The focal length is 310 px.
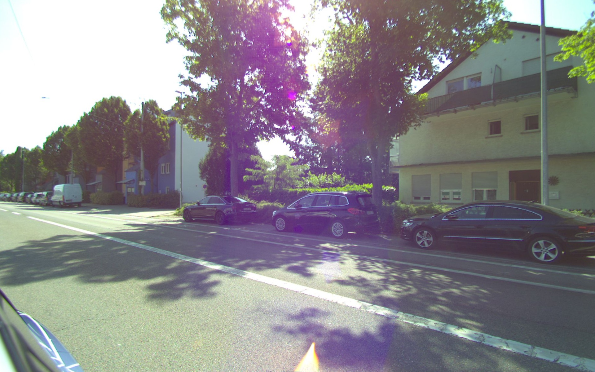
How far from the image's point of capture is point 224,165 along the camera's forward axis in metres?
25.0

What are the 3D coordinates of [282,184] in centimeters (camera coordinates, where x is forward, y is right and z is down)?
(2393, -77, -1)

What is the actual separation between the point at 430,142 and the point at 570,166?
264 inches

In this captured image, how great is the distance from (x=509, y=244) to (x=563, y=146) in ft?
34.4

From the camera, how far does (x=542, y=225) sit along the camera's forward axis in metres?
7.13

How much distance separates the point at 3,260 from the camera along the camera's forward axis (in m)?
6.55

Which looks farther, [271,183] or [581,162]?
[271,183]

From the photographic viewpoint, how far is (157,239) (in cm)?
992

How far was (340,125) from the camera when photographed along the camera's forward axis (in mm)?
15469

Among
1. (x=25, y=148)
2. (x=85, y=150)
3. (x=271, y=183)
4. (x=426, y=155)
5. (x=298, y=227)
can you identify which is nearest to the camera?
(x=298, y=227)

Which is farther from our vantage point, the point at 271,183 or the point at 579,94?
the point at 271,183

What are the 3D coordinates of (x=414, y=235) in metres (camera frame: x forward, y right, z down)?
(9.12, 3.58, 1.45)

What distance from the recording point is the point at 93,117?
3822cm

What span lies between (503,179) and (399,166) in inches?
213

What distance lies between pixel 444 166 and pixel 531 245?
11.3 m

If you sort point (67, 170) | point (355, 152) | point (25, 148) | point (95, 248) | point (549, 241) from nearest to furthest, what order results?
1. point (549, 241)
2. point (95, 248)
3. point (355, 152)
4. point (67, 170)
5. point (25, 148)

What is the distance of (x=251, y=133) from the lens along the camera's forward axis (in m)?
21.0

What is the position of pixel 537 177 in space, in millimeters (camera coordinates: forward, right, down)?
(15074, 11947, -341)

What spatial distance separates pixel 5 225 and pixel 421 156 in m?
22.2

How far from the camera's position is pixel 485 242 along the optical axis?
308 inches

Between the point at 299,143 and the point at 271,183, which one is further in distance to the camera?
the point at 299,143

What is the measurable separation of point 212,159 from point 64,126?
44825mm

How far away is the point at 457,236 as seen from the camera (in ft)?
27.2
